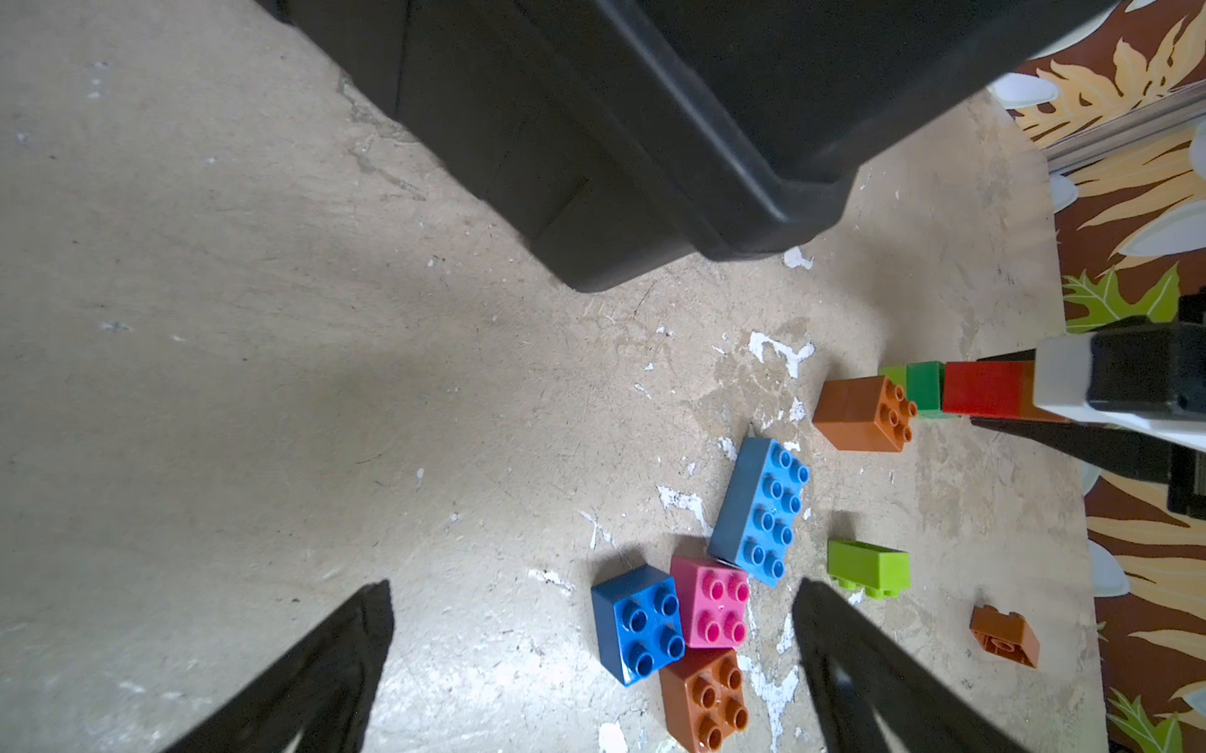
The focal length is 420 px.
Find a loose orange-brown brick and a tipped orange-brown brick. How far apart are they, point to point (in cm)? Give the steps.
Loose orange-brown brick: pixel (861, 411), depth ~ 24.9 cm
Tipped orange-brown brick: pixel (1000, 634), depth ~ 32.7 cm
Gap across the image ~ 23.1 cm
Depth gap = 32.7 - 24.9 = 7.8 cm
Total distance = sqrt(gap across the image**2 + depth gap**2) = sqrt(23.1**2 + 7.8**2) = 24.4 cm
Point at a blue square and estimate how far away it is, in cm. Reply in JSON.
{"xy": [637, 621], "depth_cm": 17.2}
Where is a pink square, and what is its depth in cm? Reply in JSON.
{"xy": [711, 604], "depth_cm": 19.1}
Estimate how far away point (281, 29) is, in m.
0.151
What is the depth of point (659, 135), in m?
0.092
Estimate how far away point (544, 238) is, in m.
0.168
